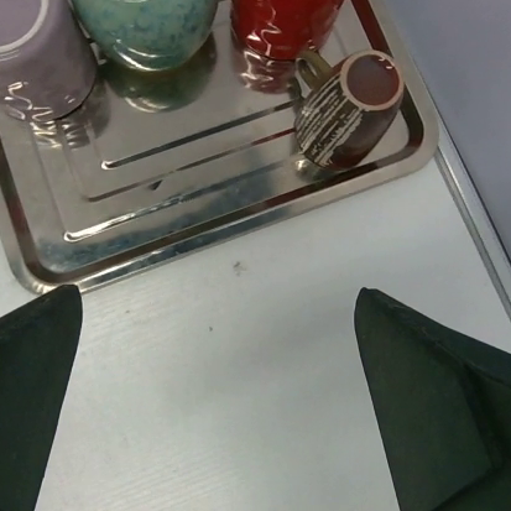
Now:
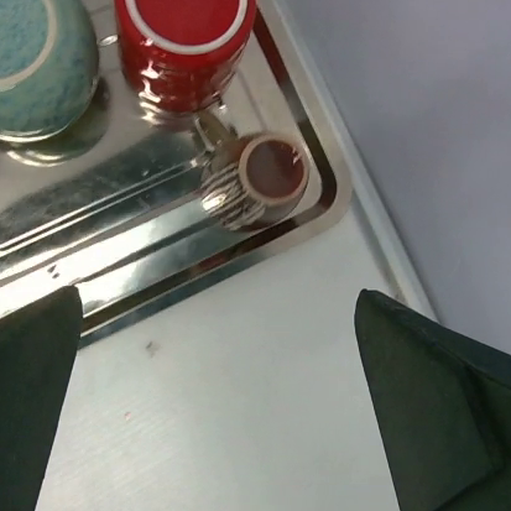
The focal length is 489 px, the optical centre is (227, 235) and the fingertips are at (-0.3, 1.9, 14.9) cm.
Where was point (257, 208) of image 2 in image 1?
[354, 117]
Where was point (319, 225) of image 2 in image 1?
[405, 167]
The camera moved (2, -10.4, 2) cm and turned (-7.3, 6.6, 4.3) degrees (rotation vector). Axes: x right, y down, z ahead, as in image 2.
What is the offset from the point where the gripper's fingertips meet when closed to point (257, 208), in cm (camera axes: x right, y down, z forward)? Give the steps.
Same point in image 1: (354, 117)
Lens distortion: small
Without the rotation = (354, 117) rotated by (7.3, -6.6, -4.3) degrees = (288, 45)
Disparity in y = 45 - 208 = -163 px
Pixels from centre = 45 - 235 = -190 px
Depth = (focal length * move down - pixels from centre * move ahead) / disparity = (489 * (-10.4) - (-190) * 2) / (-163) = (-5085.6 - (-380)) / (-163) = -4705.6 / (-163) = 28.9 cm
Right of the camera = (x - centre x) * depth / focal length = (257 - 227) * 28.9 / 489 = 1.8 cm
Down from the camera = (y - centre y) * depth / focal length = (208 - 235) * 28.9 / 489 = -1.6 cm
Offset = (right, down, depth) - fingertips = (1.8, -1.6, 28.9) - (-0.3, 1.9, 14.9) = (2.1, -3.5, 14.0) cm
Between the fingers? no
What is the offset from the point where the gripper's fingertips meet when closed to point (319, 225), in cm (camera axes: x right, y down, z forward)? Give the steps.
Same point in image 1: (405, 167)
Lens distortion: small
Without the rotation = (405, 167) rotated by (7.3, -6.6, -4.3) degrees = (340, 94)
Disparity in y = 94 - 225 = -131 px
Pixels from centre = 94 - 235 = -141 px
Depth = (focal length * move down - pixels from centre * move ahead) / disparity = (489 * (-10.4) - (-141) * 2) / (-131) = (-5085.6 - (-282)) / (-131) = -4803.6 / (-131) = 36.7 cm
Right of the camera = (x - centre x) * depth / focal length = (319 - 227) * 36.7 / 489 = 6.9 cm
Down from the camera = (y - centre y) * depth / focal length = (225 - 235) * 36.7 / 489 = -0.8 cm
Offset = (right, down, depth) - fingertips = (6.9, -0.8, 36.7) - (-0.3, 1.9, 14.9) = (7.2, -2.7, 21.8) cm
Between the fingers? no
